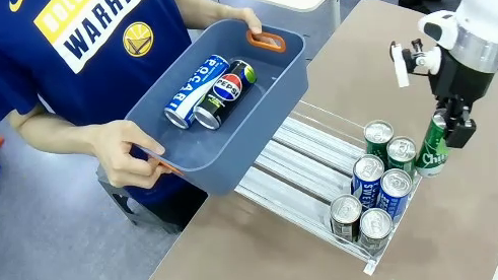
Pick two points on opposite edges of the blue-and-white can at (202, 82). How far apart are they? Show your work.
Real size: about 14.2 cm
Opposite edges: (172, 123), (222, 56)
Apparent size = sqrt((222 - 172)^2 + (123 - 56)^2) = 84 px
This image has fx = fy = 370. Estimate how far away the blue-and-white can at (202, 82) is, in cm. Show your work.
Depth = focal length * real size / apparent size = 370 * 14.2 / 84 = 62.5 cm
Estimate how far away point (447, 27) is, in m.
0.424
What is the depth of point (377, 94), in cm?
83.9
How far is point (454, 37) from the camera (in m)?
0.418
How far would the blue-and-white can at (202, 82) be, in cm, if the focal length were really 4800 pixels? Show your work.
Depth = focal length * real size / apparent size = 4800 * 14.2 / 84 = 811.4 cm
